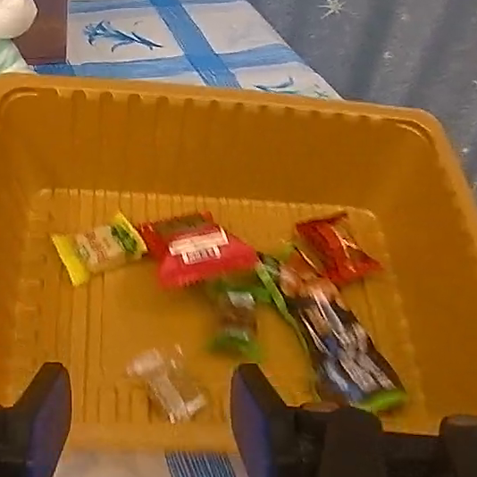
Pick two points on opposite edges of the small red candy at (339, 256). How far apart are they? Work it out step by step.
Real size ~ 4.4 cm
Edge pixels: (315, 219), (356, 282)
Size in the image = sqrt((356 - 315)**2 + (282 - 219)**2) = 75 px
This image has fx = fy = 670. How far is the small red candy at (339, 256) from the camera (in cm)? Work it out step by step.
Depth = focal length * real size / size in the image = 670 * 4.4 / 75 = 39.3 cm
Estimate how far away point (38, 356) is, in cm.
32.3
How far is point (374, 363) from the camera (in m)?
0.322
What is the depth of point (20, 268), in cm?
35.6
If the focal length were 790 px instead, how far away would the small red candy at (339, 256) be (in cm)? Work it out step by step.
Depth = focal length * real size / size in the image = 790 * 4.4 / 75 = 46.3 cm
